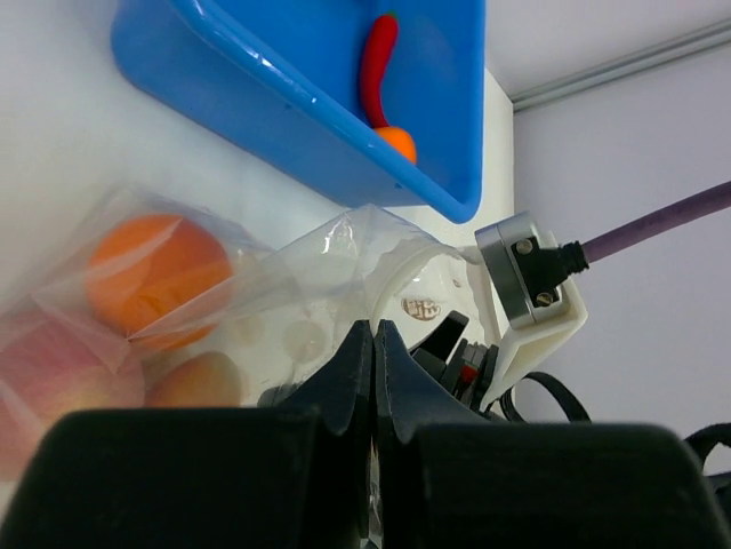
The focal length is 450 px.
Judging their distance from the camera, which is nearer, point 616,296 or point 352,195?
point 352,195

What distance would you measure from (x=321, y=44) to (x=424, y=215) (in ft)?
0.753

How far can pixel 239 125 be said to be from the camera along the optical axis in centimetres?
30.8

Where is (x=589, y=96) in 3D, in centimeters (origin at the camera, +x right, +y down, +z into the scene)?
(40.5, -33.1, 82.0)

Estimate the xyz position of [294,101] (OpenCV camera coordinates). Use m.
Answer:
(-0.041, -0.093, 0.237)

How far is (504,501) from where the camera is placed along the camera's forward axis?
0.030m

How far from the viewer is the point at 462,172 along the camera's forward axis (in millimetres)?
402

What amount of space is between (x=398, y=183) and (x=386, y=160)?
0.103 feet

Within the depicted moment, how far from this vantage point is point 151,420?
0.035m

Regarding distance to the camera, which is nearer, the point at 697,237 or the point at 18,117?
the point at 18,117

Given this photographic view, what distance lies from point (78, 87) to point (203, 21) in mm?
124

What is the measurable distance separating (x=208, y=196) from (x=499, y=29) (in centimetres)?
61.8

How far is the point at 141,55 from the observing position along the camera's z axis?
256 millimetres

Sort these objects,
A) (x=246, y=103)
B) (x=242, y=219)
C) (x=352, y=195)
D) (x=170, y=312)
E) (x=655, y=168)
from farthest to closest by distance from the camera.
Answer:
(x=655, y=168) → (x=352, y=195) → (x=242, y=219) → (x=246, y=103) → (x=170, y=312)

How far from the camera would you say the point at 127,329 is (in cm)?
22.6

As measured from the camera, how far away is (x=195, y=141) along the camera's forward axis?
12.71 inches

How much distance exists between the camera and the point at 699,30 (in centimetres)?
71.0
